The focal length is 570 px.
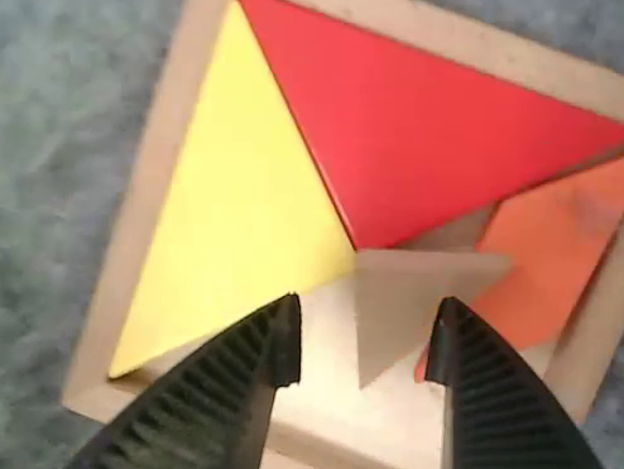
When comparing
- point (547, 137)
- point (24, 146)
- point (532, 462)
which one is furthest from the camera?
point (24, 146)

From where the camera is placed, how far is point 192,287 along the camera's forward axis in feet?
0.48

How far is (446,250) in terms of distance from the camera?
0.14 metres

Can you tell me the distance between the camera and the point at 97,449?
84mm

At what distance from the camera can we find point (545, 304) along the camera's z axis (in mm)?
134

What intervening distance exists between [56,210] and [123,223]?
24 millimetres

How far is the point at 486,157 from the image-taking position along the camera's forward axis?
131 mm

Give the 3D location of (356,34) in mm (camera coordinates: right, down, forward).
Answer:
(10, -46, 132)

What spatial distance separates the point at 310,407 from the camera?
0.504 ft

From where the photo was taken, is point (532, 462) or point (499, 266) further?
point (499, 266)

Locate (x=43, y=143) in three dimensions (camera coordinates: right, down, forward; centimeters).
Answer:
(-7.1, -2.4, 15.5)

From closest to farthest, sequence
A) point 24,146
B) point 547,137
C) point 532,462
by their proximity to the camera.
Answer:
1. point 532,462
2. point 547,137
3. point 24,146

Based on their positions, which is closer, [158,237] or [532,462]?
[532,462]

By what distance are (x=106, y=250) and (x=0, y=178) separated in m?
0.04

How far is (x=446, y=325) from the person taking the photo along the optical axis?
0.12 meters

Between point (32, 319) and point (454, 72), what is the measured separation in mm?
129

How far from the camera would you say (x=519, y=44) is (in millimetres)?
128

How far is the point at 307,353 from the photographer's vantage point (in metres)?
0.15

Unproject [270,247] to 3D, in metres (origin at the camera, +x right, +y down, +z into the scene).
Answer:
(-0.010, 0.003, 0.140)

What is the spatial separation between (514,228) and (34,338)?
130 mm

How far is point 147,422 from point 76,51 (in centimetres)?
10.4

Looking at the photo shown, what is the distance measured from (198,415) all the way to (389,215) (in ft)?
0.21

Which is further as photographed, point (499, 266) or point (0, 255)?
point (0, 255)
